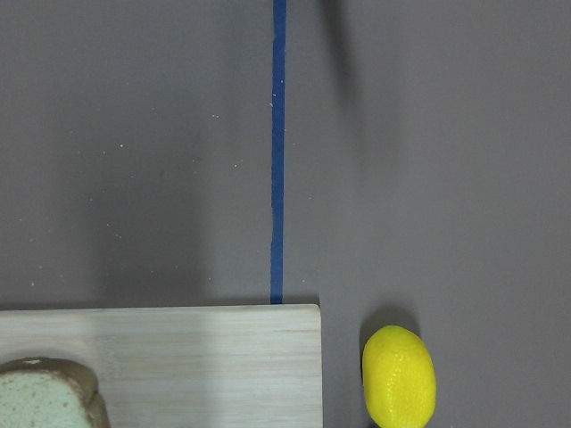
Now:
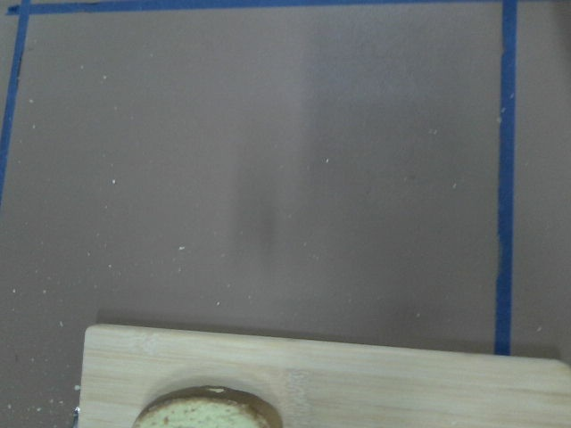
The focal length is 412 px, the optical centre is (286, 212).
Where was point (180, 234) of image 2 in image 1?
out of view
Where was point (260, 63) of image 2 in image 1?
[45, 47]
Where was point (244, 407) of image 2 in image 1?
[56, 373]
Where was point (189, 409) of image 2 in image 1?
[7, 381]
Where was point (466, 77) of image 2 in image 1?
[241, 63]
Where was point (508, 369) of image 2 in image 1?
[277, 316]
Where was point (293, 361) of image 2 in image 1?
[102, 328]
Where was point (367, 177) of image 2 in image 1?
[159, 161]
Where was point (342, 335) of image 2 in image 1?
[147, 301]
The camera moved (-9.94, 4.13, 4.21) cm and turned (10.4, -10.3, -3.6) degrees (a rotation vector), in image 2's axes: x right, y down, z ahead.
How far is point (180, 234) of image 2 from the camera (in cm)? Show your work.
Match in image 1: out of view, so can't triangulate
Depth by eye ≈ 32.4 cm
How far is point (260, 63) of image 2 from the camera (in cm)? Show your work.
Match in image 1: (45, 47)
Lens distortion: small
With the camera's turn undone = (45, 47) rotated by (-10.4, 10.3, 3.6) degrees = (152, 127)
Disparity in x = 152 - 260 = -108 px
Pixels from centre = 152 - 286 = -134 px
Depth = (focal length · move right - pixels from centre · move ahead) / disparity = (412 · (-9.94) - (-134) · 4.21) / (-108) = (-4095.28 - (-564.14)) / (-108) = -3531.14 / (-108) = 32.7 cm
